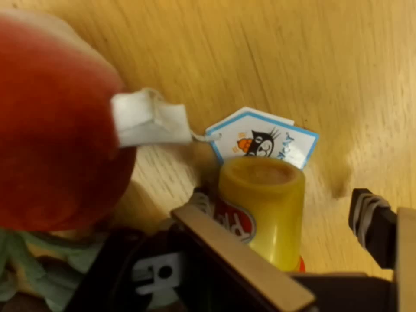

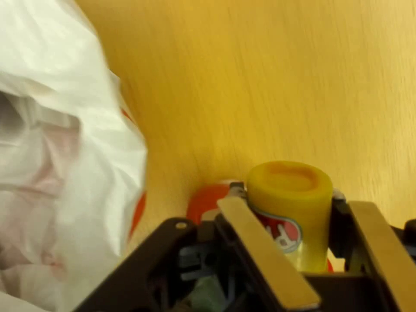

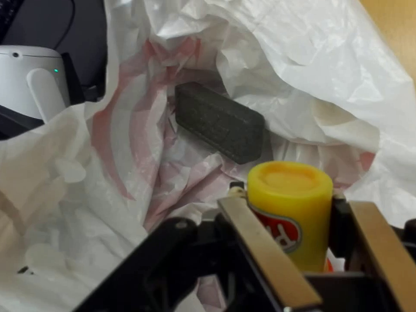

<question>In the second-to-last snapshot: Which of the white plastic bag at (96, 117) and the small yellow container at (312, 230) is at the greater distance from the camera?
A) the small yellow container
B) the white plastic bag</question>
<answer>B) the white plastic bag</answer>
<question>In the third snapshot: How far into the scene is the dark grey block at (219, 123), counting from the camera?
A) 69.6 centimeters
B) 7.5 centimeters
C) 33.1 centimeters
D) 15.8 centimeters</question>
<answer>C) 33.1 centimeters</answer>
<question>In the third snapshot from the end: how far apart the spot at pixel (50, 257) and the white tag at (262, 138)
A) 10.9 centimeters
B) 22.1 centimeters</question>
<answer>A) 10.9 centimeters</answer>
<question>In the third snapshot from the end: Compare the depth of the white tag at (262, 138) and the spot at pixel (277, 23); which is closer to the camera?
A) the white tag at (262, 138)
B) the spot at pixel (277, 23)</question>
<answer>B) the spot at pixel (277, 23)</answer>
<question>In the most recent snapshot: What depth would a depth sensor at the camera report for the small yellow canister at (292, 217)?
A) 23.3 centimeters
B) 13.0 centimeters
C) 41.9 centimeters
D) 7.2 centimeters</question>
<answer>B) 13.0 centimeters</answer>
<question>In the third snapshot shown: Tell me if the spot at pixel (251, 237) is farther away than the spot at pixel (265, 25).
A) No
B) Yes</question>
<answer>A) No</answer>
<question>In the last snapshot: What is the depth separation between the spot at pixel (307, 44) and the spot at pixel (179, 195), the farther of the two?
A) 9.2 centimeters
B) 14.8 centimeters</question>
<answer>B) 14.8 centimeters</answer>
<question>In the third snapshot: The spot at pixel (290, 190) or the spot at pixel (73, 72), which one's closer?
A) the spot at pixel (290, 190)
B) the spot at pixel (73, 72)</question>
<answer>A) the spot at pixel (290, 190)</answer>
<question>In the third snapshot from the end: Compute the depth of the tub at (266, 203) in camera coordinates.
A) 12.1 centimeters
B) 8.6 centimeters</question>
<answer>A) 12.1 centimeters</answer>
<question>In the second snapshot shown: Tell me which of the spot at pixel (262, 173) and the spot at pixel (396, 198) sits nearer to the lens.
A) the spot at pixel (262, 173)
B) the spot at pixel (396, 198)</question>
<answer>A) the spot at pixel (262, 173)</answer>
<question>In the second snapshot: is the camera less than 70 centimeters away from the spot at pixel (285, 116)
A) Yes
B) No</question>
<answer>A) Yes</answer>
